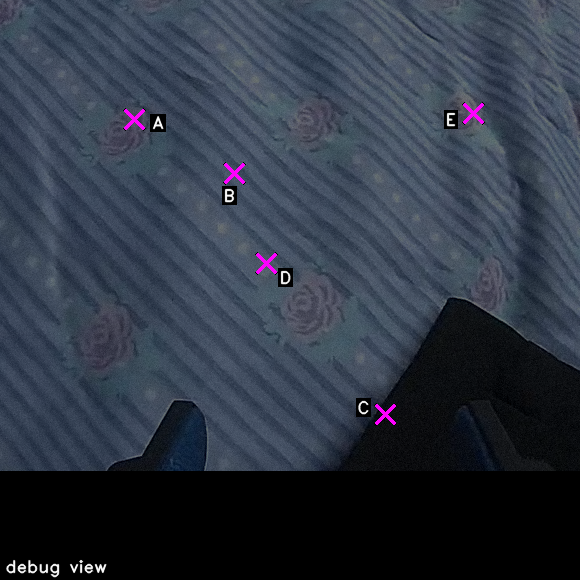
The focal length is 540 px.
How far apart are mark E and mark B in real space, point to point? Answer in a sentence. The direct distance between mark E and mark B works out to 100 millimetres.
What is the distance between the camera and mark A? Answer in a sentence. The distance from the camera to mark A is 184 millimetres.
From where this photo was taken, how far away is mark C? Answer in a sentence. From where the picture was taken, mark C is about 155 millimetres away.
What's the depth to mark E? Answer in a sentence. Mark E is at a depth of 205 millimetres.
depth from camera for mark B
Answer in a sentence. The distance between the lens and mark B is 180 millimetres.
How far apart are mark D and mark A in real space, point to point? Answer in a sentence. Going straight from mark D to mark A covers 71 millimetres.
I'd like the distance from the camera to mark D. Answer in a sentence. From the look of it, mark D is 171 millimetres from the camera.
